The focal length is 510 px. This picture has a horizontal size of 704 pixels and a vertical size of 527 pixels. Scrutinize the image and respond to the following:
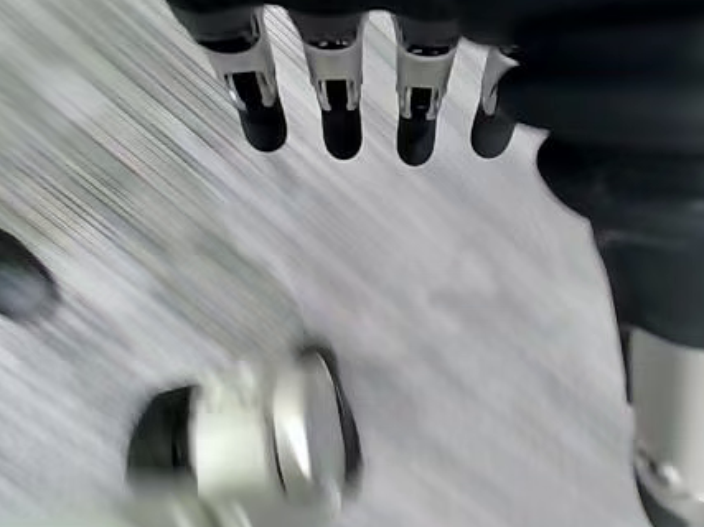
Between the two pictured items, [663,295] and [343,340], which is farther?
[343,340]

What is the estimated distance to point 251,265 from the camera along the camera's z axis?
2.054 ft

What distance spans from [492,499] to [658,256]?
2.187 ft

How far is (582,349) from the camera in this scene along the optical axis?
2.077 feet

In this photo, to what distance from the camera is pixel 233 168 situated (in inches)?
24.53

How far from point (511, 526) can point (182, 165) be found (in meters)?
0.600

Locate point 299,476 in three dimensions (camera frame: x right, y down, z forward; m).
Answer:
(-0.026, 0.111, 0.275)

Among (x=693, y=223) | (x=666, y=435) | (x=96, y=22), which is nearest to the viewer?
(x=693, y=223)

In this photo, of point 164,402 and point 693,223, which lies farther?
point 164,402

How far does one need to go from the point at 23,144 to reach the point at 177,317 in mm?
251

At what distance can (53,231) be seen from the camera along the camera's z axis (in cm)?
62.3

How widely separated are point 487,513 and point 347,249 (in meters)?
0.379

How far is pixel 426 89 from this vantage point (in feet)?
0.566

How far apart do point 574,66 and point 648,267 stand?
0.028m

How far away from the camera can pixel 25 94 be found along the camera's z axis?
0.621 m

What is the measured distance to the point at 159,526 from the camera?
20.0 centimetres

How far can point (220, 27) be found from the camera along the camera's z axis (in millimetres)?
119

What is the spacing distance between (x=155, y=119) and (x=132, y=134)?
3.0cm

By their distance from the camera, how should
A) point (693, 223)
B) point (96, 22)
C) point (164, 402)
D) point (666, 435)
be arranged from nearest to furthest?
1. point (693, 223)
2. point (666, 435)
3. point (164, 402)
4. point (96, 22)

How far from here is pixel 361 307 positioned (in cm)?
63.0

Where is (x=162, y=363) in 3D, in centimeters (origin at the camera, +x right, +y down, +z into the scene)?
(-21.4, 11.5, 62.8)

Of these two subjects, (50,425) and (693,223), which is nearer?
(693,223)

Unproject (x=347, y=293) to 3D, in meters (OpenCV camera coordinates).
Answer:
(-0.005, 0.037, 0.629)
